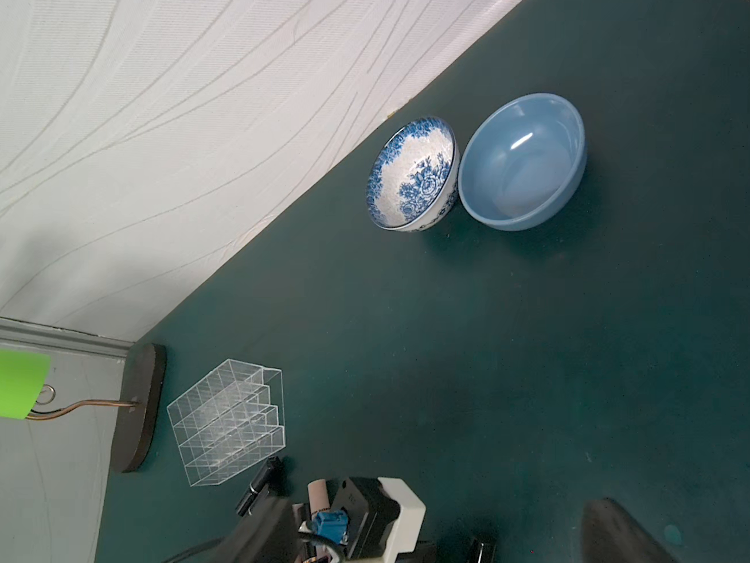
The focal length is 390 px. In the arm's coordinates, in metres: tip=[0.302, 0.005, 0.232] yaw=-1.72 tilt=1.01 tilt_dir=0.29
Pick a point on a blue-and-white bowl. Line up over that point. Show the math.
Blue-and-white bowl: pixel (412, 179)
Spot straight below the gripper: (614, 498)
Offset right in the image: about -0.155 m
Offset up in the image: about 0.300 m
Image right, in the arm's axes = (cos(yaw), sin(yaw)) = (cos(-1.72), sin(-1.72)) = (-0.149, -0.989)
Image up, in the arm's axes = (-sin(yaw), cos(yaw)) = (0.989, -0.149)
Move = offset right * image right + offset up * image up = -0.155 * (-0.149, -0.989) + 0.300 * (0.989, -0.149) = (0.320, 0.109) m
New position = tip + move = (0.302, 0.005) + (0.320, 0.109) = (0.622, 0.114) m
Length of the move = sqrt(0.320^2 + 0.109^2) = 0.338 m
Lined up already (within 0.02 m)? 0.338 >= 0.02, so no
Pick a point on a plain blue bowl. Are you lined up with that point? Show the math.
Plain blue bowl: pixel (523, 163)
Spot straight below the gripper: (614, 498)
Offset right in the image: about -0.033 m
Offset up in the image: about 0.275 m
Image right, in the arm's axes = (cos(yaw), sin(yaw)) = (cos(-1.72), sin(-1.72)) = (-0.149, -0.989)
Image up, in the arm's axes = (-sin(yaw), cos(yaw)) = (0.989, -0.149)
Move = offset right * image right + offset up * image up = -0.033 * (-0.149, -0.989) + 0.275 * (0.989, -0.149) = (0.277, -0.008) m
New position = tip + move = (0.302, 0.005) + (0.277, -0.008) = (0.579, -0.003) m
Length of the move = sqrt(0.277^2 + (-0.008)^2) = 0.277 m
Lined up (within 0.02 m)? 0.277 >= 0.02, so no
